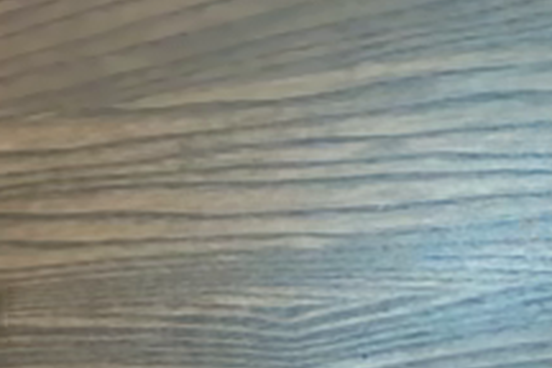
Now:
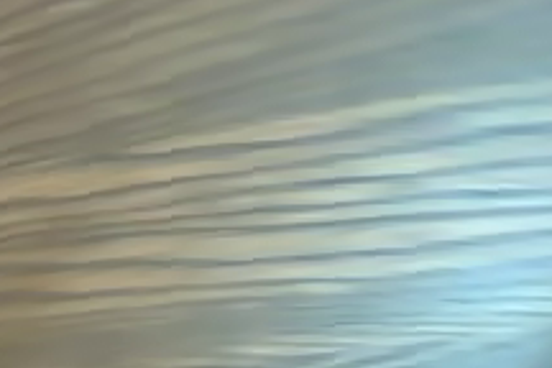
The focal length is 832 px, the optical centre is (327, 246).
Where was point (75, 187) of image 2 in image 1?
[68, 140]
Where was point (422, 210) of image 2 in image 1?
[407, 170]
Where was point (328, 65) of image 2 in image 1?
[321, 28]
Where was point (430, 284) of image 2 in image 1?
[412, 242]
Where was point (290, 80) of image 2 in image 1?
[283, 42]
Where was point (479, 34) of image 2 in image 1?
[467, 2]
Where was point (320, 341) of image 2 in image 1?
[303, 294]
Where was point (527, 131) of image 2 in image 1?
[511, 96]
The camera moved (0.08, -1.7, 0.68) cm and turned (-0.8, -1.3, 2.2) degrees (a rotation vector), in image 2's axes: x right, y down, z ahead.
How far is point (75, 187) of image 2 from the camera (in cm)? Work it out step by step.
Same point in image 1: (68, 140)
Lens distortion: small
Without the rotation = (68, 140) rotated by (0.8, 1.3, -2.2) degrees = (84, 139)
Disparity in y = 139 - 187 = -48 px
Pixels from centre = 139 - 246 = -107 px
Depth = (focal length * move down - pixels from centre * move ahead) / disparity = (832 * (-1.7) - (-107) * 0.68) / (-48) = (-1414.4 - (-72.76)) / (-48) = -1341.64 / (-48) = 28.0 cm
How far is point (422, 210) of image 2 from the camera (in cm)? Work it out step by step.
Same point in image 1: (407, 170)
Lens distortion: small
Without the rotation = (407, 170) rotated by (0.8, 1.3, -2.2) degrees = (423, 155)
Disparity in y = 155 - 210 = -55 px
Pixels from centre = 155 - 246 = -91 px
Depth = (focal length * move down - pixels from centre * move ahead) / disparity = (832 * (-1.7) - (-91) * 0.68) / (-55) = (-1414.4 - (-61.88)) / (-55) = -1352.52 / (-55) = 24.6 cm
